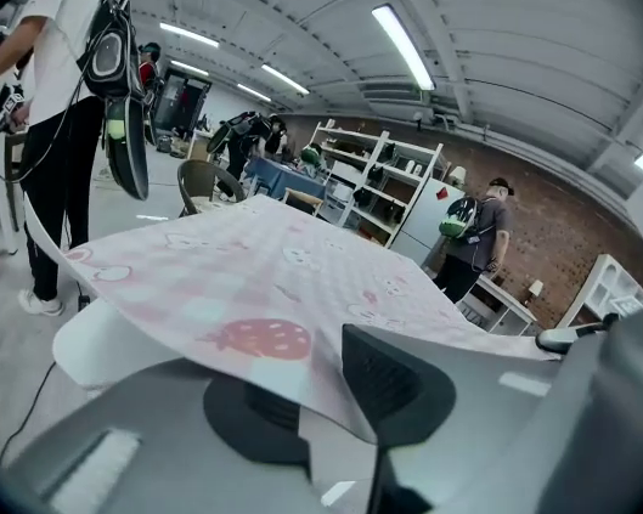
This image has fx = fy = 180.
Q: Range to the cloth seen at 248,287?
A: about 0.23 metres
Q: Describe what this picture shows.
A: A wide-angle view from a gripper beside a table with a pale patterned cover, in a large room where people wearing backpacks stand near shelves, tables and a brick wall.
Q: Does pixel 416,235 lie beyond 4.5 metres of the camera? (yes/no)
A: no
Q: Tell me how far into the scene pixel 364,198 sits, measured from the camera.
A: about 2.91 metres
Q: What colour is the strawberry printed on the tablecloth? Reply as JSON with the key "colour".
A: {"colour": "pink"}
Q: Check the photo: how much farther is pixel 309,114 than pixel 340,224?
A: about 1.45 metres
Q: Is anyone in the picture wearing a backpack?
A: Yes, more than one person is.
